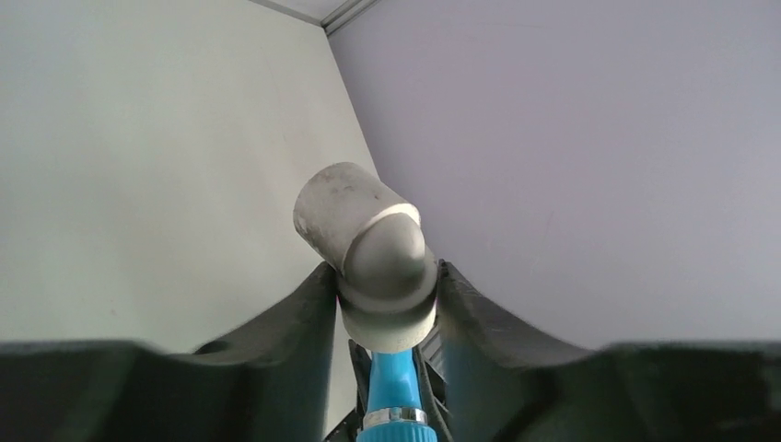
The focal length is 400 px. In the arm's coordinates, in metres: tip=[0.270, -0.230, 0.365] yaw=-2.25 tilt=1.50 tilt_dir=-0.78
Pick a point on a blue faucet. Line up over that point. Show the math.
Blue faucet: at (397, 391)
Where the gripper would land: (43, 382)
Error right in the image ≈ 0.064 m
Error up in the image ≈ -0.031 m
Image right, in the arm's axes = (cos(yaw), sin(yaw)) = (cos(-2.25), sin(-2.25)) = (-0.628, -0.778)
Image up, in the arm's axes = (-sin(yaw), cos(yaw)) = (0.778, -0.628)
Move = error right * image right + error up * image up = 0.064 * (-0.628, -0.778) + (-0.031) * (0.778, -0.628) = (-0.064, -0.030) m
Target = tip + move = (0.270, -0.230) + (-0.064, -0.030) = (0.206, -0.260) m
Distance to move = sqrt((-0.064)^2 + (-0.030)^2) = 0.071 m
Lined up before moving (within 0.02 m)? 0.071 >= 0.02, so no
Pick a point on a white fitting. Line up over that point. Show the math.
White fitting: at (368, 239)
Where the gripper would land: (43, 382)
Error right in the image ≈ -0.031 m (measured in the arm's xy plane; from this camera angle, the point appears right of the landing spot)
Error up in the image ≈ -0.007 m (measured in the arm's xy plane; from this camera angle, the point appears above the landing spot)
Image right, in the arm's axes = (cos(yaw), sin(yaw)) = (cos(-2.25), sin(-2.25)) = (-0.628, -0.778)
Image up, in the arm's axes = (-sin(yaw), cos(yaw)) = (0.778, -0.628)
Move = error right * image right + error up * image up = -0.031 * (-0.628, -0.778) + (-0.007) * (0.778, -0.628) = (0.014, 0.029) m
Target = tip + move = (0.270, -0.230) + (0.014, 0.029) = (0.284, -0.201) m
Distance to move = sqrt(0.014^2 + 0.029^2) = 0.032 m
Lined up before moving (within 0.02 m)? 0.032 >= 0.02, so no
